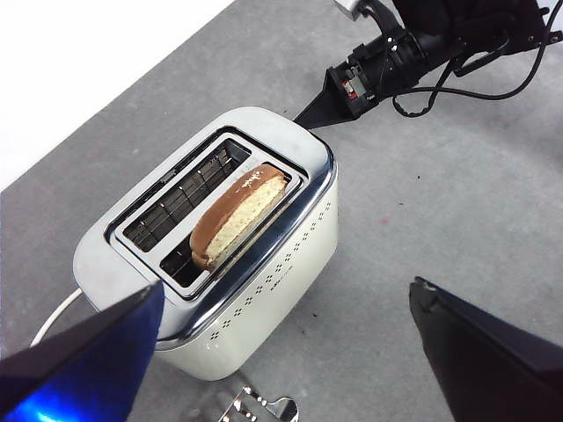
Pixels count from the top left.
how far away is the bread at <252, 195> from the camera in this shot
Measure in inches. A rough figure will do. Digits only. 13
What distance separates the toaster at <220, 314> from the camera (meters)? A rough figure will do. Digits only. 0.33
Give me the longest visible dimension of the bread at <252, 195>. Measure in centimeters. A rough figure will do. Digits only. 10
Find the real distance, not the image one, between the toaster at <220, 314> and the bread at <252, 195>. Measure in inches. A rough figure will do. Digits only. 4
